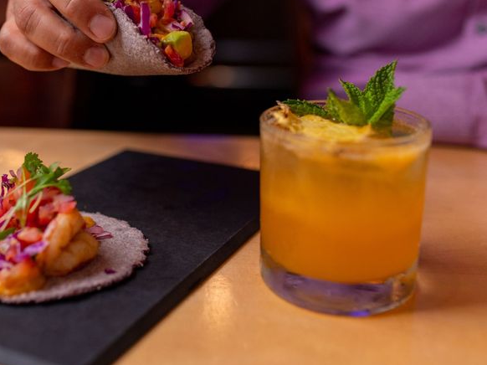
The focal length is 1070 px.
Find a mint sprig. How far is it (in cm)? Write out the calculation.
Pixel: (358, 102)
Edges: (295, 114), (404, 90)
Size in pixels = √((404 - 295)² + (114 - 90)²) = 112 px
True size ≈ 5.7 cm
Depth = focal length · true size / size in pixels = 1070 · 5.7 / 112 = 54.5 cm
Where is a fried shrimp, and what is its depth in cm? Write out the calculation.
Pixel: (66, 244)
Edges: (50, 275), (81, 215)
Size in pixels = √((81 - 50)² + (275 - 215)²) = 68 px
True size ≈ 3.4 cm
Depth = focal length · true size / size in pixels = 1070 · 3.4 / 68 = 53.5 cm
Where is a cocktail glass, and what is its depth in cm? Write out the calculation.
Pixel: (342, 216)
Edges: (327, 311), (397, 109)
Size in pixels = √((397 - 327)² + (311 - 109)²) = 214 px
True size ≈ 10.5 cm
Depth = focal length · true size / size in pixels = 1070 · 10.5 / 214 = 52.5 cm
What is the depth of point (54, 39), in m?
0.699
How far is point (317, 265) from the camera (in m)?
0.527
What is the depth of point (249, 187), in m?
0.709
